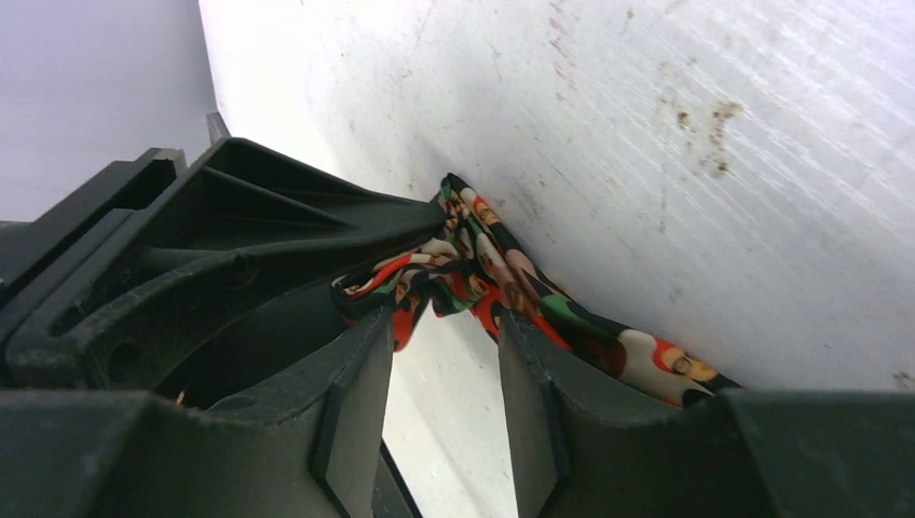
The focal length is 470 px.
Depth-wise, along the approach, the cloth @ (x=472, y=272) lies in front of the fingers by 2.6 centimeters.
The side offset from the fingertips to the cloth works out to 1.0 centimeters to the right.
